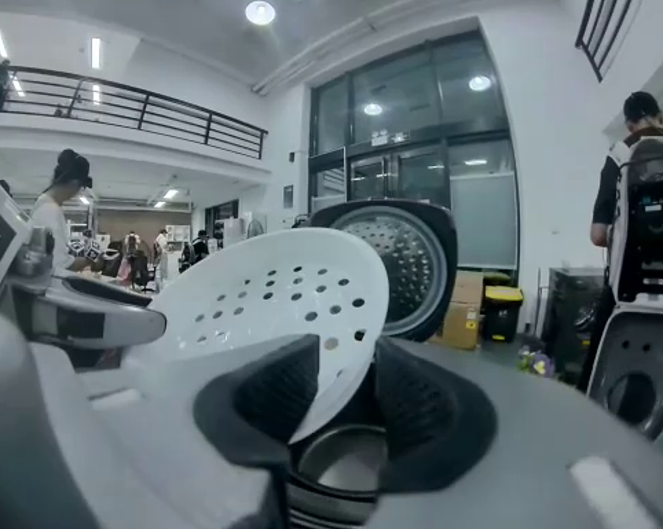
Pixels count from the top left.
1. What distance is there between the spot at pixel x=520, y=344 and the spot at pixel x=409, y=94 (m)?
~3.79 meters.
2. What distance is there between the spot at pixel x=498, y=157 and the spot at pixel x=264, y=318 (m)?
~3.16 meters.
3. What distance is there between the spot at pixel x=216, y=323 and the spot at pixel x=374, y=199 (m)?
~0.27 meters.
